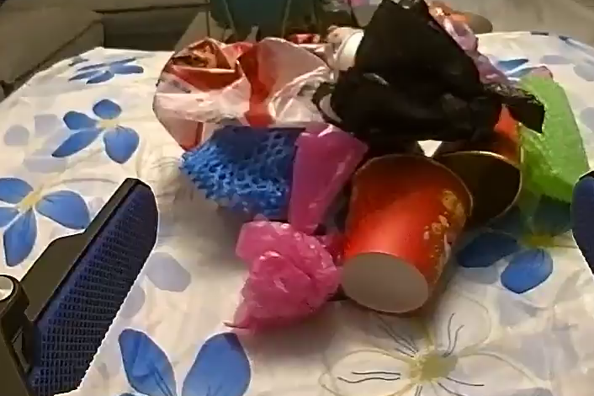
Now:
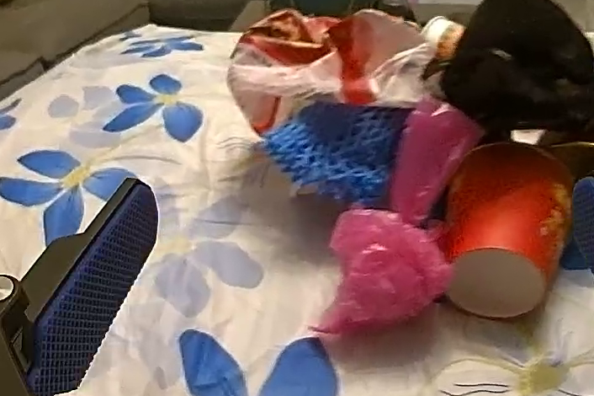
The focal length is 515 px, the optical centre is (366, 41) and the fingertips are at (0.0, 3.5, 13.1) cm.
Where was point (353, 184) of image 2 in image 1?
[259, 198]
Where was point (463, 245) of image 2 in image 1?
[352, 250]
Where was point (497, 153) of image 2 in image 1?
[390, 165]
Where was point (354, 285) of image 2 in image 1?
[254, 287]
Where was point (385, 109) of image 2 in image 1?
[285, 130]
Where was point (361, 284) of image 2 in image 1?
[259, 286]
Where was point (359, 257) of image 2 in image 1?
[258, 262]
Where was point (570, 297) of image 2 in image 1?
[465, 294]
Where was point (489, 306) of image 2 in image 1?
[383, 303]
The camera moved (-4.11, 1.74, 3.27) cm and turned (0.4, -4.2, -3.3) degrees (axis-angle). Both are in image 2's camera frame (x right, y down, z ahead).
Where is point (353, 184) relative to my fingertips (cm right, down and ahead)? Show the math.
In image 1: (259, 198)
Lens distortion: too large to triangulate
Estimated depth ≈ 26.8 cm
Right of the camera ≈ -0.7 cm
Down from the camera ≈ 7.7 cm
Offset = (right, down, depth) − fingertips = (-0.7, 7.7, 26.8) − (0.0, 3.5, 13.1) = (-0.7, 4.2, 13.7) cm
Would the fingertips close on that exact spot? no
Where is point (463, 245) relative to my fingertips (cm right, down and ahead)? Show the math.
In image 1: (352, 250)
Lens distortion: too large to triangulate
Estimated depth ≈ 23.3 cm
Right of the camera ≈ 4.7 cm
Down from the camera ≈ 9.9 cm
Offset = (right, down, depth) − fingertips = (4.7, 9.9, 23.3) − (0.0, 3.5, 13.1) = (4.7, 6.4, 10.2) cm
Would the fingertips close on that exact spot? no
